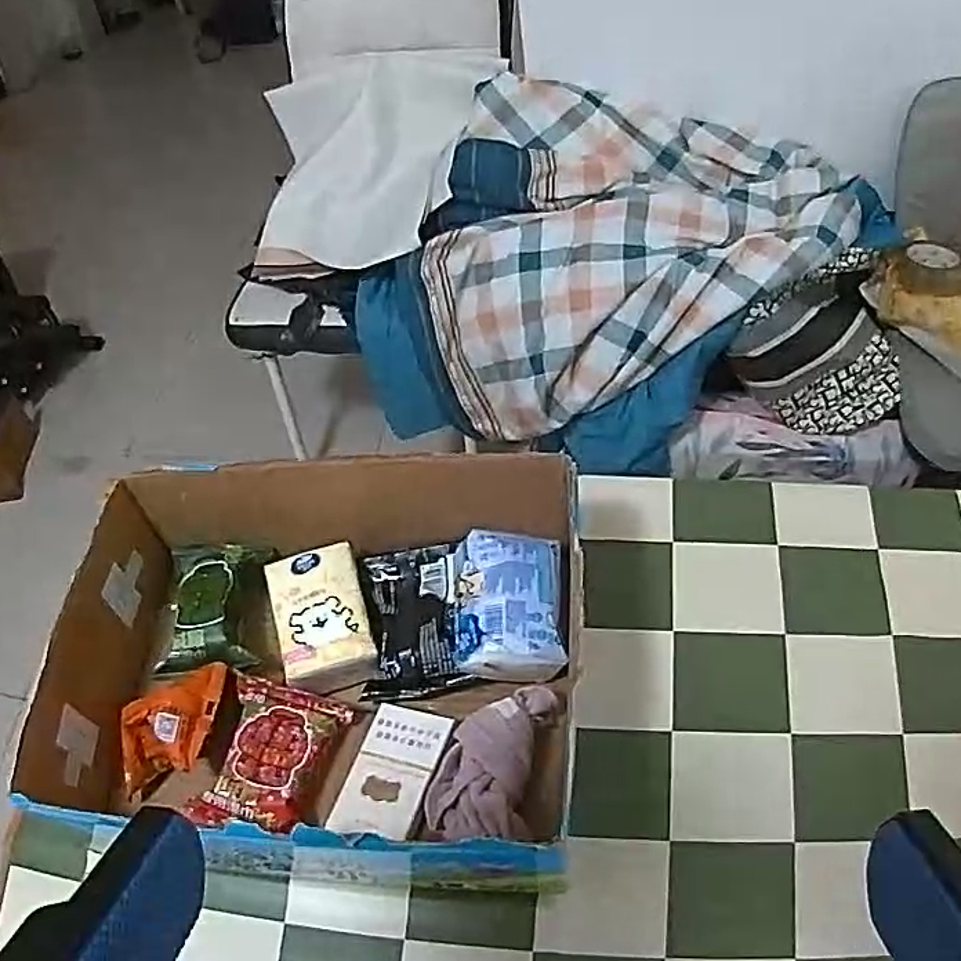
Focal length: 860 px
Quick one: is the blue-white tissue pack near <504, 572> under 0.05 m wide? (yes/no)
No.

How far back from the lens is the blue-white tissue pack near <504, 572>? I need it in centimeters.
55.7 cm.

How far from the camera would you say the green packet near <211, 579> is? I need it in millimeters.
578 mm.

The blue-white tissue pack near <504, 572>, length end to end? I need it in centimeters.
9.9 cm.

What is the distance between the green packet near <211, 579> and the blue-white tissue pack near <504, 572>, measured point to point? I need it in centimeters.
21.1 cm.

